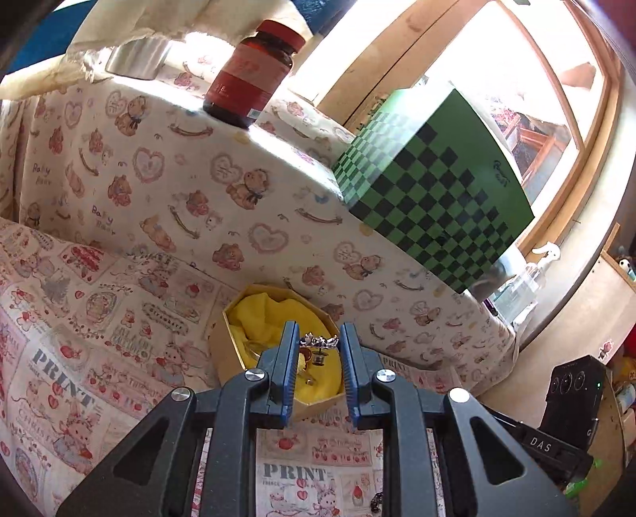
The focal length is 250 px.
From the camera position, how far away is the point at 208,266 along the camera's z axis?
229 millimetres

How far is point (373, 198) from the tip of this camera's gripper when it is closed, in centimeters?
10.6

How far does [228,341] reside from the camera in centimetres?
15.6

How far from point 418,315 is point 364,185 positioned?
0.198 metres

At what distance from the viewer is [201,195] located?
18.8 centimetres

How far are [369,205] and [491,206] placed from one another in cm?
12.3

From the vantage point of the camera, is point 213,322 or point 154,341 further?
point 213,322

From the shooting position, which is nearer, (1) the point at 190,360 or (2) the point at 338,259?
(1) the point at 190,360

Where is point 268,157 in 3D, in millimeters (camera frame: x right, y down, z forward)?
(-38, -86, 177)

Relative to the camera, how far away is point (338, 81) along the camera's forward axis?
0.265m

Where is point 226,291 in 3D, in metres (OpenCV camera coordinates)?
(-0.094, 0.027, 0.243)

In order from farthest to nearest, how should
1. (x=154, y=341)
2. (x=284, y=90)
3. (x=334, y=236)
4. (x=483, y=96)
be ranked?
(x=483, y=96)
(x=284, y=90)
(x=334, y=236)
(x=154, y=341)

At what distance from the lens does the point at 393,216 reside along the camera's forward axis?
7.33 inches

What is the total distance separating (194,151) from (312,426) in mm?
248

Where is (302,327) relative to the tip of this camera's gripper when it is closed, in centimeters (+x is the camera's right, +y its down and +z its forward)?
(-1.3, 2.5, 10.3)

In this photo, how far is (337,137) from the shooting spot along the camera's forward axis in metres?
0.272

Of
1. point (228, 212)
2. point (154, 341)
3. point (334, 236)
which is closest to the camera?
point (154, 341)

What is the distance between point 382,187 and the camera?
17.1 centimetres

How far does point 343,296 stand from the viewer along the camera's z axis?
268mm

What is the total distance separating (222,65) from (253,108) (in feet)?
0.382

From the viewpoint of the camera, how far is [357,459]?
171mm

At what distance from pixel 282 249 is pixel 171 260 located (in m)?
0.118

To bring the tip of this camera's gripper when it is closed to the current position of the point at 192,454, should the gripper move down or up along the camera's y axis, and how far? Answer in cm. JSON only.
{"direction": "down", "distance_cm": 2.2}

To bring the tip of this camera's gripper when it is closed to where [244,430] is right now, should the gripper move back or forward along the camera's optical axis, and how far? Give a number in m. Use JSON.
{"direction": "back", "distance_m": 0.077}

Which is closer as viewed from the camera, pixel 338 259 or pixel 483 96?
pixel 338 259

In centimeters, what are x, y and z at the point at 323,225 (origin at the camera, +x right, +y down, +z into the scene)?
(0.6, -3.5, 21.3)

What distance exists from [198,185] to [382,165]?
0.494 ft
